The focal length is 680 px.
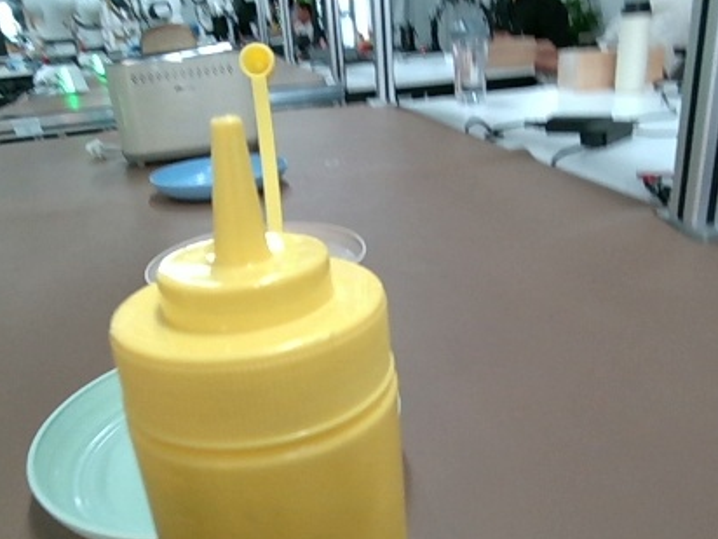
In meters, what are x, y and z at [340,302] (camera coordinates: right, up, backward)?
(-0.004, -0.007, -0.139)

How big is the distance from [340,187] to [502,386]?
0.57 metres

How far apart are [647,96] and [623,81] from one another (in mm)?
109

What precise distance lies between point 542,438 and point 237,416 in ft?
0.91

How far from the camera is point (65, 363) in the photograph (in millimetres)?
496

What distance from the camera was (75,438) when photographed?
1.225ft

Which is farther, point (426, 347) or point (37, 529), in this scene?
point (426, 347)

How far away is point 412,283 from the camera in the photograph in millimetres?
596

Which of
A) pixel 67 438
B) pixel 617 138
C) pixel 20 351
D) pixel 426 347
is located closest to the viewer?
pixel 67 438

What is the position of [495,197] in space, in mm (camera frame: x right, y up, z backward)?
(168, 87, -836)

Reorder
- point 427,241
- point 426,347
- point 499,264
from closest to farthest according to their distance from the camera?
point 426,347
point 499,264
point 427,241

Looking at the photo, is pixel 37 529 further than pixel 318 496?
Yes

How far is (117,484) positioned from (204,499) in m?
0.24

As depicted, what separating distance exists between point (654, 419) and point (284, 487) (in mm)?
307

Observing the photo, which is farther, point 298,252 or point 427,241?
point 427,241

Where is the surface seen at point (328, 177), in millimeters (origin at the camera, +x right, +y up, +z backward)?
(-45, 135, -1009)

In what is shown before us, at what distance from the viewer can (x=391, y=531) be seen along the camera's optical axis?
15.6 centimetres

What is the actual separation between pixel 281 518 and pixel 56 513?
0.20 metres

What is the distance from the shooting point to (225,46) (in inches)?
46.33

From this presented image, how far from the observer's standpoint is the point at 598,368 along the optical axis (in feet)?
1.42

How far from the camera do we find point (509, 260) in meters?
0.63

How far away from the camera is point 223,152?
14.4 centimetres

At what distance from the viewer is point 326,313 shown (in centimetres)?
13.4
